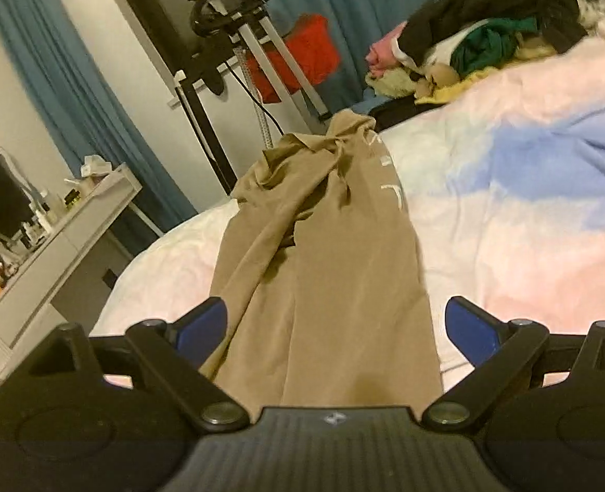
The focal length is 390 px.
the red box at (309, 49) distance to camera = 108 cm
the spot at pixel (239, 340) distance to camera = 38 cm
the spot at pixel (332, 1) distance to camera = 127 cm
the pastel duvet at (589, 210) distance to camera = 26 cm
